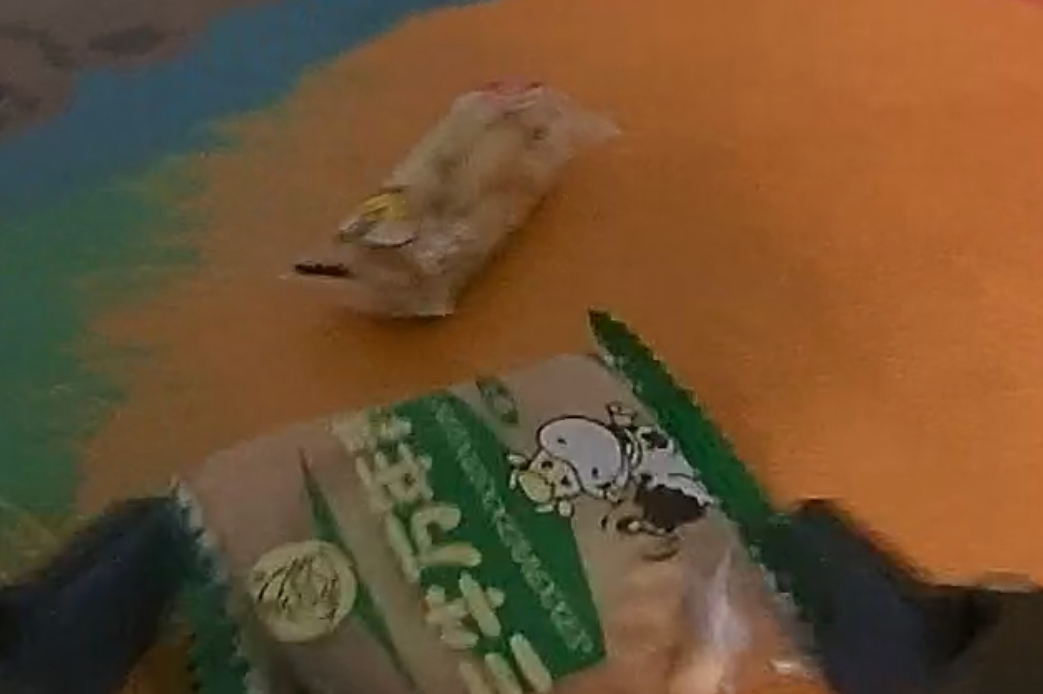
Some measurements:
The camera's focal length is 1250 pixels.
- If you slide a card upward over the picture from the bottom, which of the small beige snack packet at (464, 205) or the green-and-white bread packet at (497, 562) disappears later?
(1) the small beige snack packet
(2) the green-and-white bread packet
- (1)
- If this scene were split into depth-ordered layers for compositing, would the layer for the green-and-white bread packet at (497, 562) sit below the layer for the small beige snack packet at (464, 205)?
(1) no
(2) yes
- (1)
